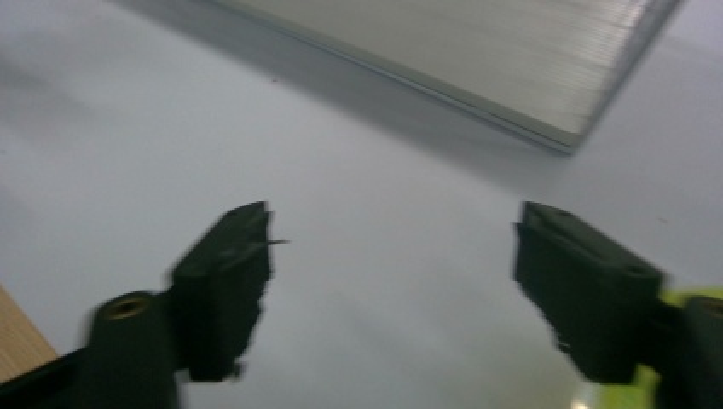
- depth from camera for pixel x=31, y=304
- 18.5 cm or so.
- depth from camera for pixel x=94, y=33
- 30.6 cm or so.
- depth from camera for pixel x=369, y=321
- 17.5 cm or so.
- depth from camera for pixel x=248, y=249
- 7.6 cm or so.
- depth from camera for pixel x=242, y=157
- 23.0 cm or so.
